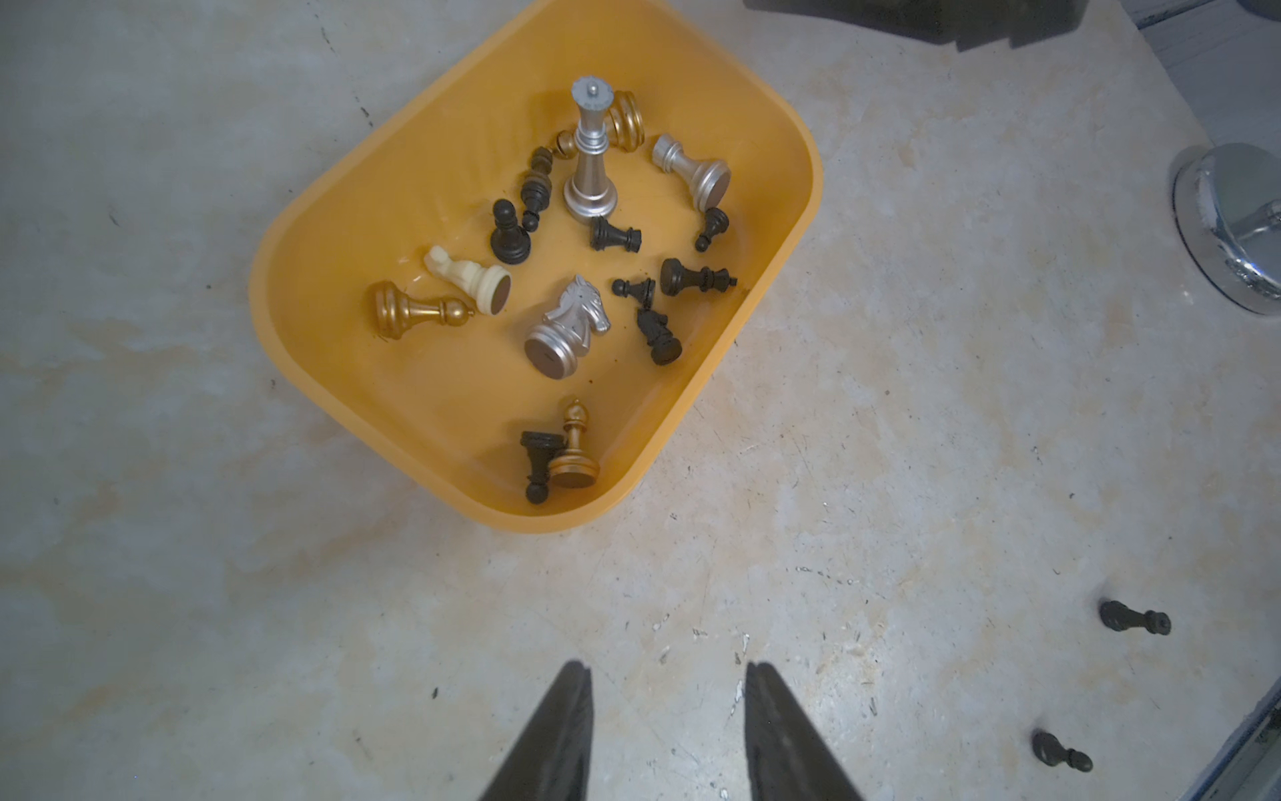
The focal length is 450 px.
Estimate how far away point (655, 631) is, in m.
0.222
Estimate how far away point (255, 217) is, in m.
0.226
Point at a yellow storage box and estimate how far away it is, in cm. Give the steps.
Position in the image: (389, 396)
Opposite edges: (376, 452), (706, 36)
Size in the image = sqrt((706 - 376)^2 + (452 - 36)^2) = 531 px
Actual size ≈ 24.3 cm
Depth = focal length * actual size / size in the image = 450 * 24.3 / 531 = 20.6 cm
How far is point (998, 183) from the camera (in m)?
0.354
